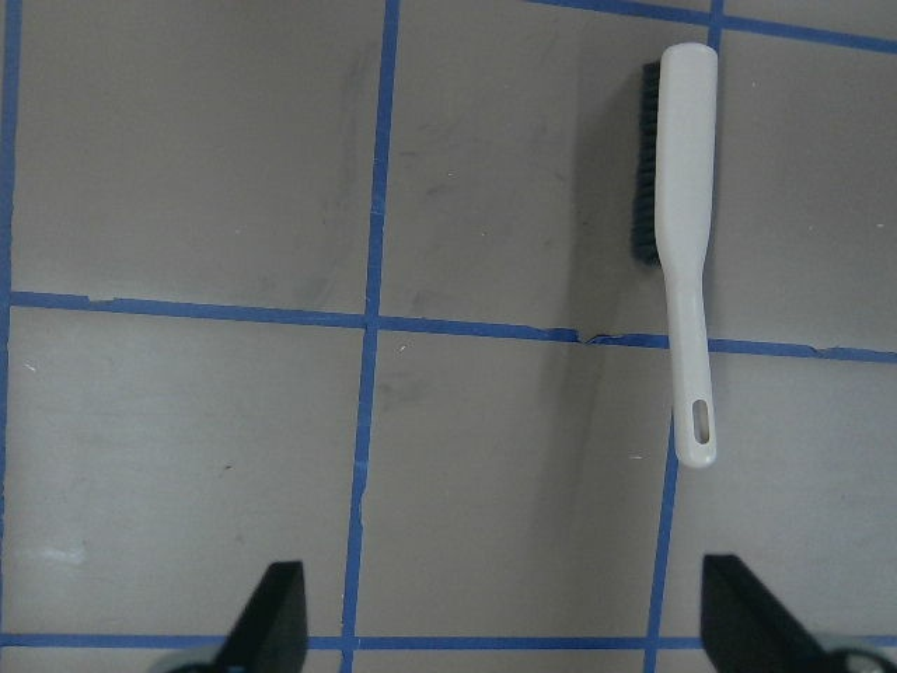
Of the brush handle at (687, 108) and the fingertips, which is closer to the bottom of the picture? the fingertips
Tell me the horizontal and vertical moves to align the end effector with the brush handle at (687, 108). right: 14.0 centimetres, up: 18.0 centimetres
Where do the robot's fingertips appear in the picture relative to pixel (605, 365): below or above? below
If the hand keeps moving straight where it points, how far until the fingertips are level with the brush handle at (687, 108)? 28.6 centimetres
